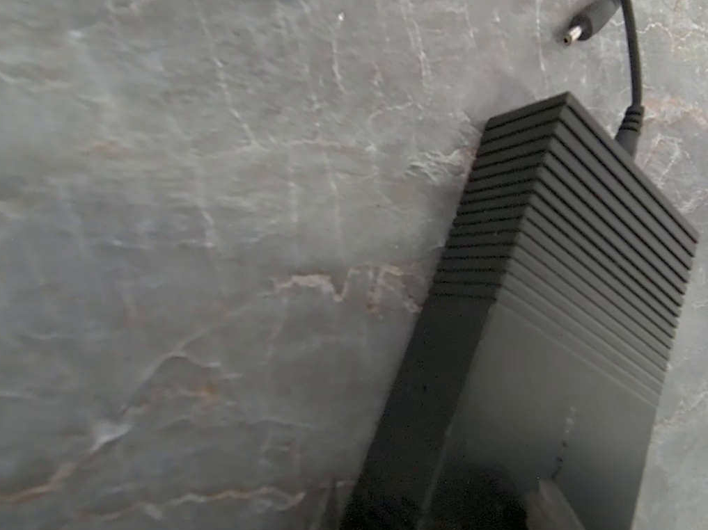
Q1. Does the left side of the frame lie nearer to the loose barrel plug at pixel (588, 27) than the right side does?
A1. No.

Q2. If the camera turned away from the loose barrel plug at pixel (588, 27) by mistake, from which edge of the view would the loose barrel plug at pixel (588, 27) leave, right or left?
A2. Right.

